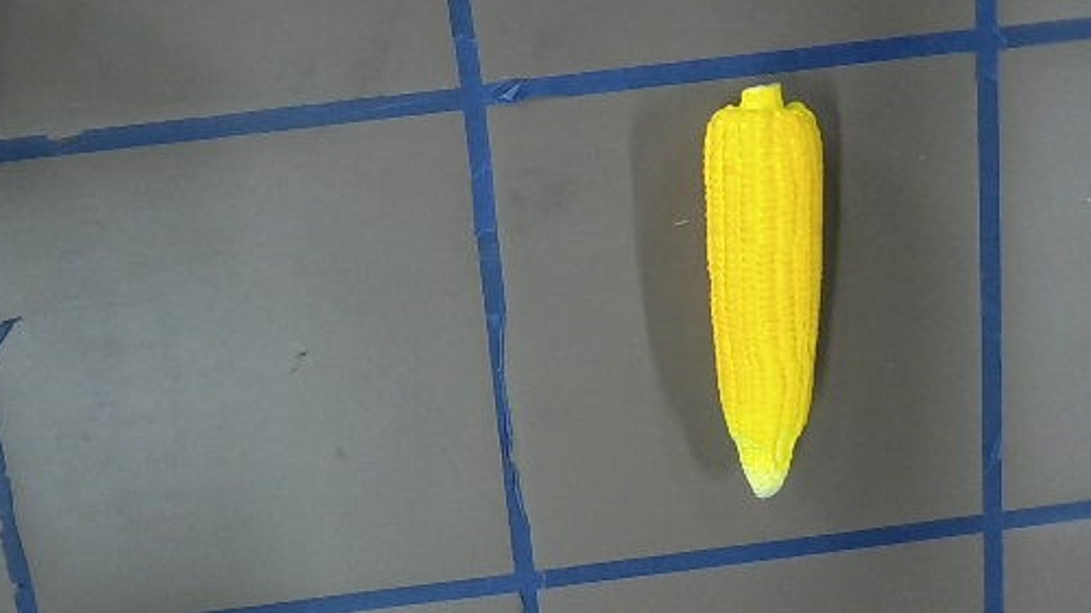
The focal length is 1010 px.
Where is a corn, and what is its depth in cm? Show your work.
Pixel: (762, 151)
Edge pixels: (763, 86), (763, 496)
Size in the image = 496 − 86 = 410 px
Actual size ≈ 18.7 cm
Distance from the camera = focal length × actual size / size in the image = 1010 × 18.7 / 410 = 46.1 cm
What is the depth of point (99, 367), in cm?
47.2
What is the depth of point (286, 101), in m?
0.451
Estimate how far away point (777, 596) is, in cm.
51.4
